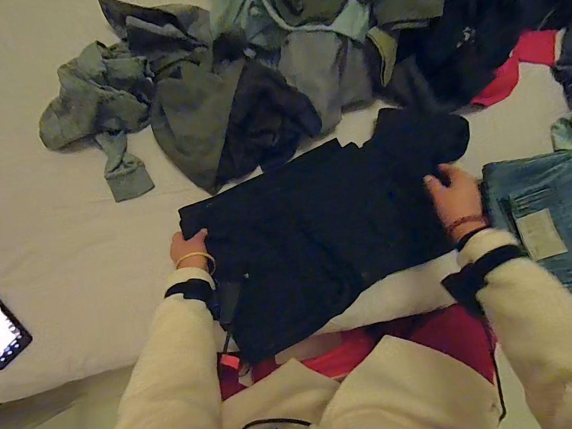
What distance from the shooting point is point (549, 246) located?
19.90 inches

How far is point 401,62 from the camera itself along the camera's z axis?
23.21 inches

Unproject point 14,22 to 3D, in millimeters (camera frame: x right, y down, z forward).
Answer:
(-610, -429, 693)

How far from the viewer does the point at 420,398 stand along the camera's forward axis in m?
0.437

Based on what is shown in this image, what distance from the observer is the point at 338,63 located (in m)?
0.568

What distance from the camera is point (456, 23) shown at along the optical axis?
548 mm

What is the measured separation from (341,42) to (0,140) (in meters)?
0.682

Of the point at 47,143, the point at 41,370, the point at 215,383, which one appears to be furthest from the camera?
the point at 47,143

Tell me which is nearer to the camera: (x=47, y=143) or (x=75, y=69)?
(x=75, y=69)

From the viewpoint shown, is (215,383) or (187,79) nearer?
(215,383)

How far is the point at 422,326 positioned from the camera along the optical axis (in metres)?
0.595

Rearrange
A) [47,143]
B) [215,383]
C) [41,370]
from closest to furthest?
1. [215,383]
2. [41,370]
3. [47,143]

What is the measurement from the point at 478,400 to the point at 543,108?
1.949 ft

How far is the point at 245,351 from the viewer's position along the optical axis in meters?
0.529

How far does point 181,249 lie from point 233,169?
0.177 m

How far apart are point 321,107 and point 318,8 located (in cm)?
16.5

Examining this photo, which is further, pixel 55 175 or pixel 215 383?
pixel 55 175

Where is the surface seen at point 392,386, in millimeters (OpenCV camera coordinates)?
(164, 267, 448)

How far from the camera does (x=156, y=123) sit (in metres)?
0.601

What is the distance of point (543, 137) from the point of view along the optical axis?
629 millimetres

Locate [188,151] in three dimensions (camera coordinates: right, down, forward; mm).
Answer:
(-186, -120, 575)

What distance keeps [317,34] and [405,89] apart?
0.663ft

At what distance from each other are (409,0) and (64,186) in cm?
74.5
